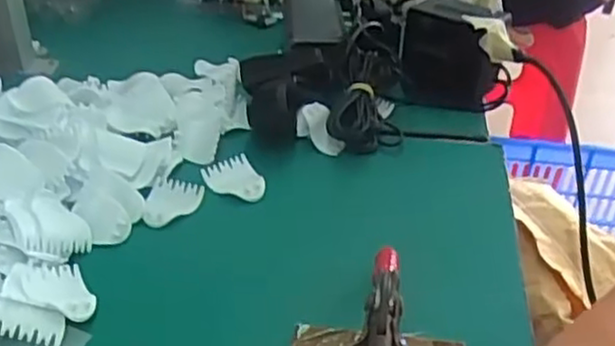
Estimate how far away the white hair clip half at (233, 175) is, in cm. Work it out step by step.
Edge pixels: (201, 170), (263, 195)
True size ≈ 5.1 cm
Apparent size = √((263 − 201)² + (195 − 170)²) = 67 px
Focal length ≈ 710 px
Distance = focal length × true size ÷ apparent size = 710 × 5.1 ÷ 67 = 54.0 cm
